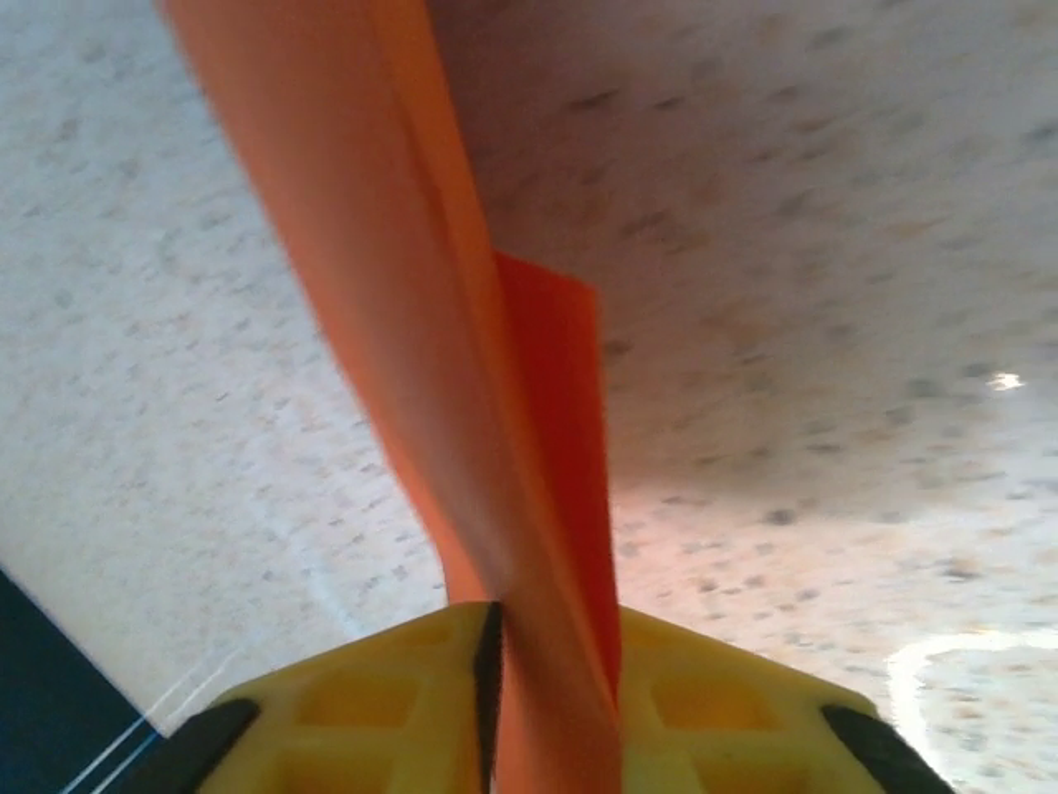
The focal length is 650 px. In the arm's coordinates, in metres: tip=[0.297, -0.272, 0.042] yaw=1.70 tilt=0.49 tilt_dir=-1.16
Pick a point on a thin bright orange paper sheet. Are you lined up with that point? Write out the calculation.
Thin bright orange paper sheet: at (465, 346)
Spot straight below the gripper: (537, 632)
Gap right in the picture ≈ -0.023 m
Gap up in the picture ≈ 0.032 m
Picture right, in the arm's axes = (cos(yaw), sin(yaw)) = (cos(1.70), sin(1.70)) = (-0.129, 0.992)
Picture up, in the arm's axes = (-sin(yaw), cos(yaw)) = (-0.992, -0.129)
Move = gap right × picture right + gap up × picture up = -0.023 × (-0.129, 0.992) + 0.032 × (-0.992, -0.129) = (-0.029, -0.027) m
Target = tip + move = (0.297, -0.272) + (-0.029, -0.027) = (0.268, -0.299) m
Distance to move = √((-0.029)² + (-0.027)²) = 0.040 m
Lined up (within 0.02 m)? 0.040 ≥ 0.02, so no
